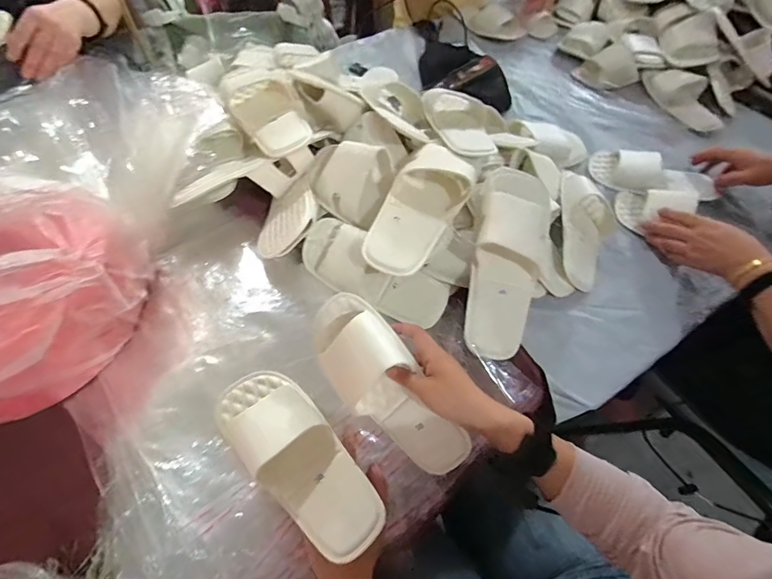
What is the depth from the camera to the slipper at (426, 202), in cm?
57.5
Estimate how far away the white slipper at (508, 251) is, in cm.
58.8
